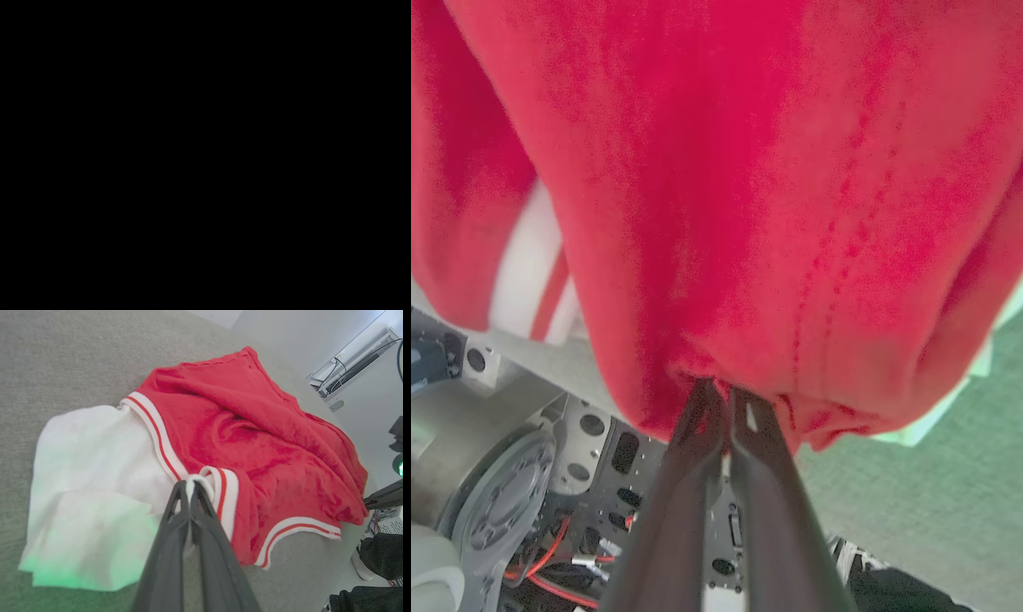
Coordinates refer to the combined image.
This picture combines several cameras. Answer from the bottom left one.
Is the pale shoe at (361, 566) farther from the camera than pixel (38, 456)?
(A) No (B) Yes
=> B
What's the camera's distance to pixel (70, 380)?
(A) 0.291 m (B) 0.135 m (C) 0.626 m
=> B
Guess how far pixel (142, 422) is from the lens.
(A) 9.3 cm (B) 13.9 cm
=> B
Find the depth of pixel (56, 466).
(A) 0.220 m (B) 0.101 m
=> B
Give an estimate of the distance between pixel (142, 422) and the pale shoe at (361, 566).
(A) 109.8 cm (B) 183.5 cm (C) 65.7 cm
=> A
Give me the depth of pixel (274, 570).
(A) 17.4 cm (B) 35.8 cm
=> A
